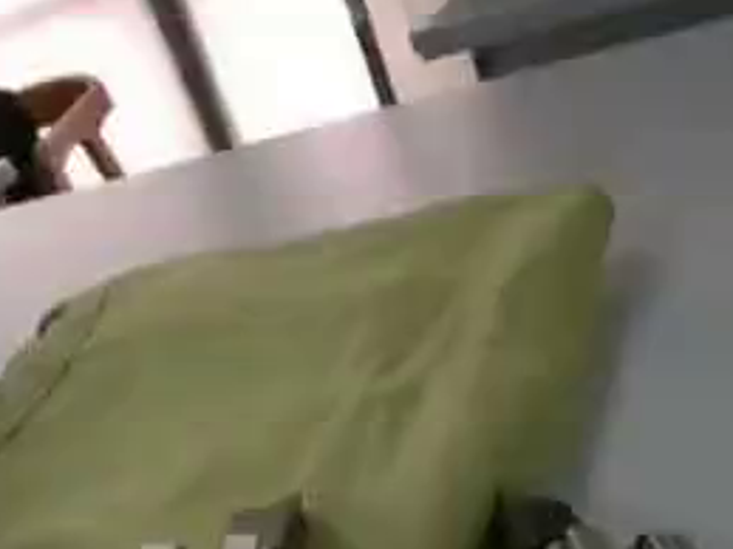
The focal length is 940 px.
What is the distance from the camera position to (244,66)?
1.999m

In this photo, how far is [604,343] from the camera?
0.971 feet

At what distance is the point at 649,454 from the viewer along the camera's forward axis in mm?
242

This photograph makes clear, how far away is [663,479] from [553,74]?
40.4 centimetres

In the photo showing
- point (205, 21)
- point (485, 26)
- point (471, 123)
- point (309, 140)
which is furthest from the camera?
point (205, 21)

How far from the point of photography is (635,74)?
53.4 cm

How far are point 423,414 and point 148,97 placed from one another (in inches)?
78.25

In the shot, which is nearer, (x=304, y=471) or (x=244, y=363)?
(x=304, y=471)

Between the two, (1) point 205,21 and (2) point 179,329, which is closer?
(2) point 179,329

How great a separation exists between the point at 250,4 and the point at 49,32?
520 millimetres

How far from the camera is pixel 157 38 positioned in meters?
2.046

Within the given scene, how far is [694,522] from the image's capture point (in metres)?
0.215

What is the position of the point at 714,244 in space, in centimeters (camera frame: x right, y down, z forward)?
(12.3, -1.0, 32.9)

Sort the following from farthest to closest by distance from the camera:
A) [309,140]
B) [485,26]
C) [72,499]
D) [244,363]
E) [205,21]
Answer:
[205,21] > [485,26] > [309,140] > [244,363] > [72,499]

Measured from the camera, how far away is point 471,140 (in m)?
0.531

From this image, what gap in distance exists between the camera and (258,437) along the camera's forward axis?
0.291 m

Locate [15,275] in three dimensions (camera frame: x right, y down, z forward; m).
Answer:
(-0.230, 0.001, 0.619)

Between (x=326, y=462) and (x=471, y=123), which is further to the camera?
(x=471, y=123)

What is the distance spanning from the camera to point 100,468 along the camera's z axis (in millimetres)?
315

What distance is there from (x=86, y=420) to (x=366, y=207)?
199 millimetres

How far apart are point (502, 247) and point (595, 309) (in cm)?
3.8

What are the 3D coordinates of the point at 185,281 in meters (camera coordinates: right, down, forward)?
(-0.075, 0.003, 0.393)

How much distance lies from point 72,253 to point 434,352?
0.397 m
